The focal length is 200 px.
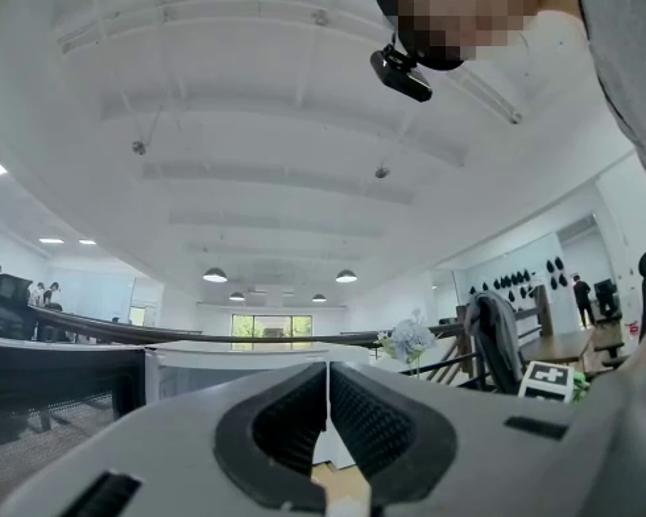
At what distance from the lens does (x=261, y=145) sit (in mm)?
2792

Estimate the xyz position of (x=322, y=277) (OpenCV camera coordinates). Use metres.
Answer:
(-0.023, 0.676, 6.950)

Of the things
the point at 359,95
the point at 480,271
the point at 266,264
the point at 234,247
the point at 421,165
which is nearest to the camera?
the point at 359,95

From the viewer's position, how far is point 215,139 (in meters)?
2.554

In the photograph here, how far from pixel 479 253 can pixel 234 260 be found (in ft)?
20.627

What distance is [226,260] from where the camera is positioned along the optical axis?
5471mm

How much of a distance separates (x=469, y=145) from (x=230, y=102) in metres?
3.617

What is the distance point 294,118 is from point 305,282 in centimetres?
548.5

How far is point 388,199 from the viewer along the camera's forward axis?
154.03 inches

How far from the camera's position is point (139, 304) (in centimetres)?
397.9

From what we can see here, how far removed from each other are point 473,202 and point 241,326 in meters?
7.128

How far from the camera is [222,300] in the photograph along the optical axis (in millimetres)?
6317

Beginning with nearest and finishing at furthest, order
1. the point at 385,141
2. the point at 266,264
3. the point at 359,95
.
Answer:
the point at 359,95 < the point at 385,141 < the point at 266,264

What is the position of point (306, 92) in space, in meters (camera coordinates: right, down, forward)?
(-0.201, -2.046, 2.027)

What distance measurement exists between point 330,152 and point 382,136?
2.862 ft

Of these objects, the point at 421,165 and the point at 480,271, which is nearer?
the point at 421,165

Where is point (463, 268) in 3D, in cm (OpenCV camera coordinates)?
(361.7, 25.1, 449.0)

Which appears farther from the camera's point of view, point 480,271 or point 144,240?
point 480,271

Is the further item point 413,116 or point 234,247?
point 234,247

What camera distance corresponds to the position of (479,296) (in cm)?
77.9

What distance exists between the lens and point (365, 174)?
3.421m

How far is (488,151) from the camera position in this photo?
253.5 centimetres

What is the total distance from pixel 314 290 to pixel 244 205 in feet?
13.208
